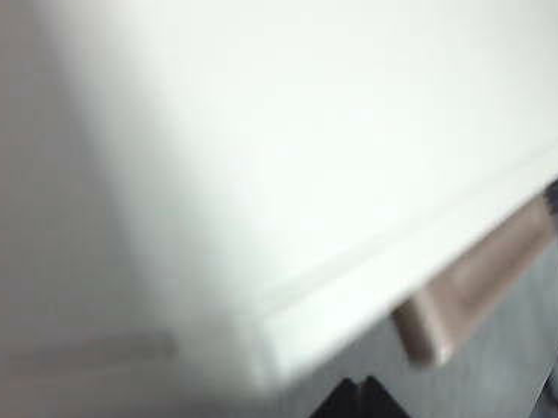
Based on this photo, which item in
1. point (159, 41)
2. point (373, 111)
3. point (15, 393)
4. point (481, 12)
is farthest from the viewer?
point (481, 12)

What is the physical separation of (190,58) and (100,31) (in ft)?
0.043

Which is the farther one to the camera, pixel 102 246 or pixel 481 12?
pixel 481 12

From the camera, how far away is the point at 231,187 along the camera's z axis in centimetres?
10.1

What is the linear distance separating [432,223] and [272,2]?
0.063 metres

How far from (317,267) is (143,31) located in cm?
4.5

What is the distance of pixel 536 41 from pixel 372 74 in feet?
0.556

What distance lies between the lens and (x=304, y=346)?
0.347 ft

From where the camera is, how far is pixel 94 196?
9.9 centimetres

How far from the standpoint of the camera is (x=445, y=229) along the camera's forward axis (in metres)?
0.160

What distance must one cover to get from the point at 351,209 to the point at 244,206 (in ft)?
0.097

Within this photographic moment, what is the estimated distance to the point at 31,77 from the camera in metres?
0.099

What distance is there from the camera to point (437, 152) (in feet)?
0.539

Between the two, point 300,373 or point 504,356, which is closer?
point 300,373

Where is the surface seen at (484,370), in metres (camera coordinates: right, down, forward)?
(0.201, 0.159, 0.654)

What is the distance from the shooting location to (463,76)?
0.193 metres

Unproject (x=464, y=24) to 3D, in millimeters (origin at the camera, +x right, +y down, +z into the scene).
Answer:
(55, -55, 203)

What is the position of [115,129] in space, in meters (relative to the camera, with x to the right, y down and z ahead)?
(-0.021, -0.011, 0.095)

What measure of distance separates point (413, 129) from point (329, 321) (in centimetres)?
6.1

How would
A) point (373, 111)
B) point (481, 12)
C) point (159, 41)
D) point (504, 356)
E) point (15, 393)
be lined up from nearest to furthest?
point (159, 41)
point (15, 393)
point (373, 111)
point (481, 12)
point (504, 356)

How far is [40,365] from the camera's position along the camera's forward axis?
0.114 m

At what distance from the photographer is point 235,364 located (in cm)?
9.8

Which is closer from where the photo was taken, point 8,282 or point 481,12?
point 8,282
